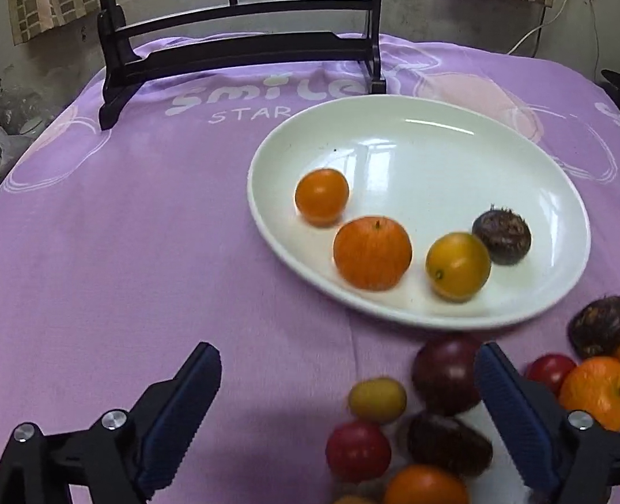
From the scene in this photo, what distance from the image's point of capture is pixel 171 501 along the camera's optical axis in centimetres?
13.6

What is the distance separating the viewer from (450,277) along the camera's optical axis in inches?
6.95

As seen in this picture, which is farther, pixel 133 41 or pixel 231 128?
pixel 133 41

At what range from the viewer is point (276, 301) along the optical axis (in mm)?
211

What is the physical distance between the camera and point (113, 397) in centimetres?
17.2

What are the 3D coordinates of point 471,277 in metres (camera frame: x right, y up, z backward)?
(0.086, -0.014, -0.176)

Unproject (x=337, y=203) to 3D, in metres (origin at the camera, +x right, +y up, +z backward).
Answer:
(0.018, 0.032, -0.230)

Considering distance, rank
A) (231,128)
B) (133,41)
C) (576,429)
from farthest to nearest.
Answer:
(133,41) > (231,128) > (576,429)

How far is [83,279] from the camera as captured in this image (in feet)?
0.737

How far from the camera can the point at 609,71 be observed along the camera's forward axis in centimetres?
80.2

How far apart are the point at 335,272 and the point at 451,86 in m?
0.322

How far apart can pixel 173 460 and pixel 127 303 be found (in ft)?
0.538

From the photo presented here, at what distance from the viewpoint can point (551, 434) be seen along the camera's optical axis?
2.33 inches

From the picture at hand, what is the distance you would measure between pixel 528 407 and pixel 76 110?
56.0 centimetres

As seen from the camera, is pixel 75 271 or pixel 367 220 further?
pixel 75 271

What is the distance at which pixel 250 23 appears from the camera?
882mm

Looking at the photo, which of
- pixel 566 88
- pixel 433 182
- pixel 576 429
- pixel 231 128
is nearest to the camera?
pixel 576 429

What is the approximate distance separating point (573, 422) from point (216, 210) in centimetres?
25.4

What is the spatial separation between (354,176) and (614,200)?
0.270 m

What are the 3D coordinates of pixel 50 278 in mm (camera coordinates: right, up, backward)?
(-205, -20, -224)

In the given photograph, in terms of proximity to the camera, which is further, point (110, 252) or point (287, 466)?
point (110, 252)

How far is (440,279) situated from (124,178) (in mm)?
282

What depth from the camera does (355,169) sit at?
0.938ft
